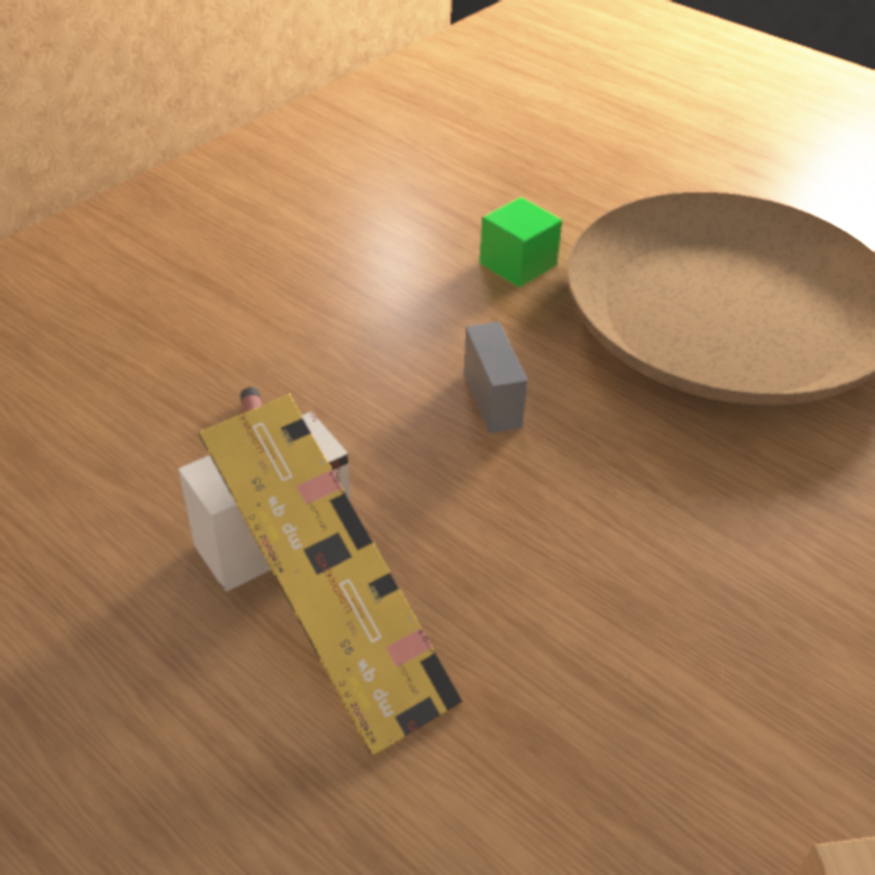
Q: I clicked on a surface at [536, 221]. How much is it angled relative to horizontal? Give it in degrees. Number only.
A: 1
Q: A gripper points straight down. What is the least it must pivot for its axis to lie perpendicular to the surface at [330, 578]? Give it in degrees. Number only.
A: 26
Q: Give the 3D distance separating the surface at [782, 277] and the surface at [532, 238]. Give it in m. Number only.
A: 0.200
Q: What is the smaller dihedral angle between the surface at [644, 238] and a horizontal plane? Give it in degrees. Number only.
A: 26
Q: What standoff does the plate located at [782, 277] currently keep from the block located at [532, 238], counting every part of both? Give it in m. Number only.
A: 0.015
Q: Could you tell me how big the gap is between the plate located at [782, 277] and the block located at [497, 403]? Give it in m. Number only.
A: 0.063
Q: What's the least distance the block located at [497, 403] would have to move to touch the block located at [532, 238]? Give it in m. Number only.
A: 0.096
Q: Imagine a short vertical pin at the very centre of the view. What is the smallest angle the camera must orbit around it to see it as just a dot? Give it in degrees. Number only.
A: 45
